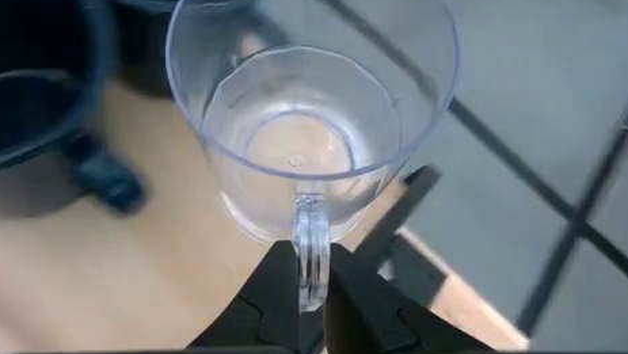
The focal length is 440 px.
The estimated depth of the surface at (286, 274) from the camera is 0.09 m.
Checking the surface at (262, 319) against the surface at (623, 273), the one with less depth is the surface at (262, 319).
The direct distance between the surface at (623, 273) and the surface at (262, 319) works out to 1.97 m.
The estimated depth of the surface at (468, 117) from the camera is 1.68 m.
